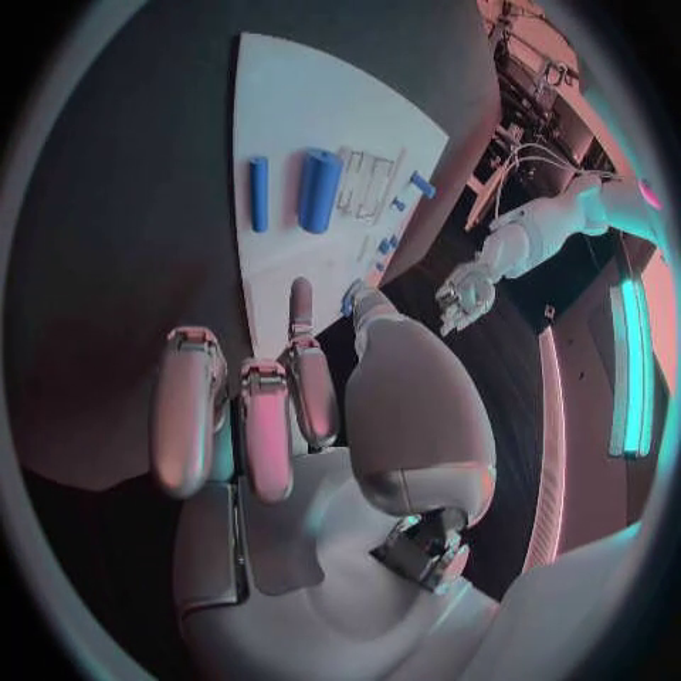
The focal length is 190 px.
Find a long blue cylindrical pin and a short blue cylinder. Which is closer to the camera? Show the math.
Long blue cylindrical pin: at (258, 163), depth ≈ 10.6 cm
Short blue cylinder: at (319, 178), depth ≈ 13.7 cm
Comparison: 10.6 < 13.7
Closer to the camera: long blue cylindrical pin
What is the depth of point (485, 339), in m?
1.26
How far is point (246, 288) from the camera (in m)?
0.20
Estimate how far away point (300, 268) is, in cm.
25.0
